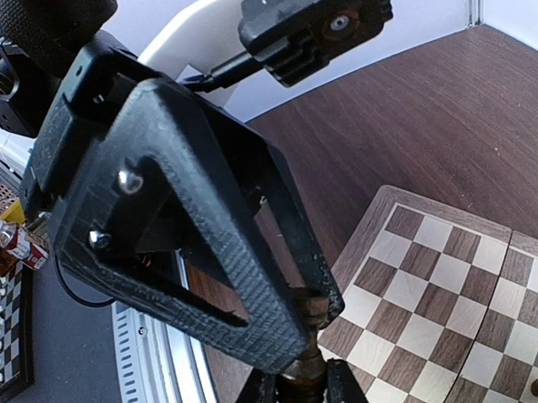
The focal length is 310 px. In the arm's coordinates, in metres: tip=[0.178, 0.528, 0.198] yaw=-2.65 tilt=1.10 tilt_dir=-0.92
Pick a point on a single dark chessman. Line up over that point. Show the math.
Single dark chessman: pixel (300, 387)
Where the gripper would land: (300, 374)
Error right in the picture ~ 0.003 m
Error up in the picture ~ -0.006 m
Picture right, in the arm's axes = (cos(yaw), sin(yaw)) = (cos(-2.65), sin(-2.65)) = (-0.882, -0.472)
Picture up, in the arm's axes = (-sin(yaw), cos(yaw)) = (0.472, -0.882)
Move = error right * picture right + error up * picture up = 0.003 * (-0.882, -0.472) + (-0.006) * (0.472, -0.882) = (-0.005, 0.004) m
Target = tip + move = (0.178, 0.528) + (-0.005, 0.004) = (0.173, 0.532) m
Distance to move = sqrt((-0.005)**2 + 0.004**2) = 0.006 m
Already lined up (within 0.02 m)? 0.006 < 0.02, so yes
